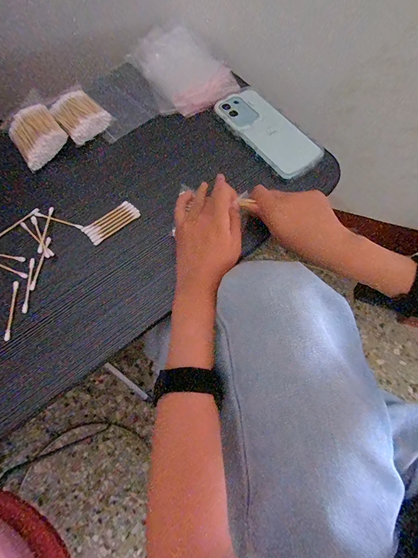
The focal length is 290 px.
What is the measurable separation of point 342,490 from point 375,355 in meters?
0.638

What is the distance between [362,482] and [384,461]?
3.1cm

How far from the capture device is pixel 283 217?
34.2cm

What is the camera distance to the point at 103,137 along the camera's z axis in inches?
17.00

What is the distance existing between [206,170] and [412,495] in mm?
449

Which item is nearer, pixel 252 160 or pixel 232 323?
pixel 232 323

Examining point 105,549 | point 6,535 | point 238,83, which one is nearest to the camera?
point 6,535

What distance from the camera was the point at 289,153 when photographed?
40.3 centimetres

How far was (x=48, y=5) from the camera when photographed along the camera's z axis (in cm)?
42.8

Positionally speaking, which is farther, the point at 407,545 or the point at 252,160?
the point at 252,160

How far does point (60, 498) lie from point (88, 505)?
6.9 cm

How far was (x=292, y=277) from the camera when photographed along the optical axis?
0.280 m

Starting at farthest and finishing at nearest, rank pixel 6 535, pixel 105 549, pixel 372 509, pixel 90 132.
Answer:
pixel 105 549 → pixel 90 132 → pixel 6 535 → pixel 372 509

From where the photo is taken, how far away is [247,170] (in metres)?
0.412

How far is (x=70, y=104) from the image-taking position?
1.362 ft

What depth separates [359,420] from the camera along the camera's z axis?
26.7 cm

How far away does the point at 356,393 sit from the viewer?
0.900 feet

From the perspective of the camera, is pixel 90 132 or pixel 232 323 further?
pixel 90 132

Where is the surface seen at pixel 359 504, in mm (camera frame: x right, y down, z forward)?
(129, 194, 251)

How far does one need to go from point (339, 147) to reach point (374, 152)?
2.72 inches

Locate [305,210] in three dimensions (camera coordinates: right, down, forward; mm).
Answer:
(111, -78, 336)

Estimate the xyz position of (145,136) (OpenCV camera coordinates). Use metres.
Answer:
(-0.095, -0.213, 0.438)

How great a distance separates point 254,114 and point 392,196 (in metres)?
0.417
